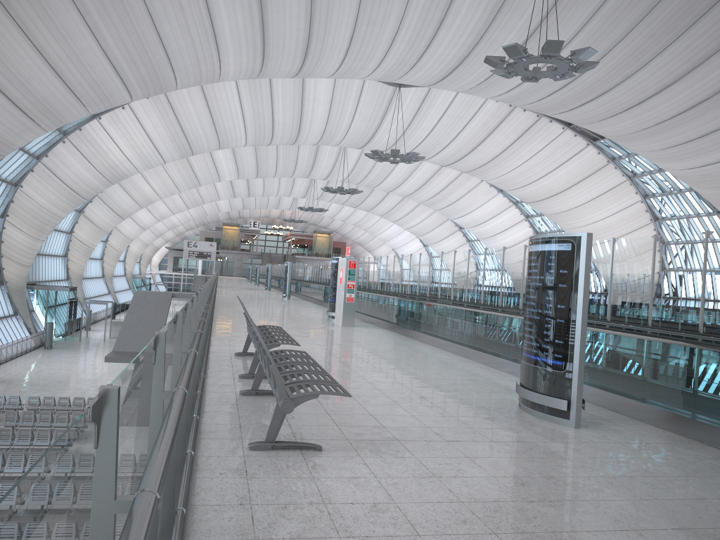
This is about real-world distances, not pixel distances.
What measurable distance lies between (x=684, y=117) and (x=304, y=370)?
106ft

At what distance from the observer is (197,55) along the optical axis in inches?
1058

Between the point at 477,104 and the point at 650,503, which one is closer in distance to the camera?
the point at 650,503

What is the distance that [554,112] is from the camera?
116 feet

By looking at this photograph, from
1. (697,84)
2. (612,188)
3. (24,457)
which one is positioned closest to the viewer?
(24,457)

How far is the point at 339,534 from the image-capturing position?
313 cm

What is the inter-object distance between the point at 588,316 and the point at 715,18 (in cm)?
2249

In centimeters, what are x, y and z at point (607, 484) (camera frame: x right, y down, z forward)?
(169, 147, 428)

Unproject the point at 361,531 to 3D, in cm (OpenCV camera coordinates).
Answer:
(1, 134, 319)

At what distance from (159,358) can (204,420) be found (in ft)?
11.5

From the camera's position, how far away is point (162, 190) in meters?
61.6

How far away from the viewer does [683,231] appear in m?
47.2

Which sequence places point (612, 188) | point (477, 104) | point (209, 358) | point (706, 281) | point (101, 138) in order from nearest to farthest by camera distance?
point (706, 281) < point (209, 358) < point (101, 138) < point (477, 104) < point (612, 188)

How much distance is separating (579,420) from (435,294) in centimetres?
1179

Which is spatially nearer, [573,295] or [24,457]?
[573,295]

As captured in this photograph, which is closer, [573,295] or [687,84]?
[573,295]

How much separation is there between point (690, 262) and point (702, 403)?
294cm

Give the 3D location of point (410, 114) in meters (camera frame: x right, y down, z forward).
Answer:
(3.63, -11.03, 44.38)

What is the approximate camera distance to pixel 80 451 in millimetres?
934

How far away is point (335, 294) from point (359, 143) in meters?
33.0

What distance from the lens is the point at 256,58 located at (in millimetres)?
28403

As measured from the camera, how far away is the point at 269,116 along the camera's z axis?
4333cm

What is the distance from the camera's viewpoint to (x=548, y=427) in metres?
5.92
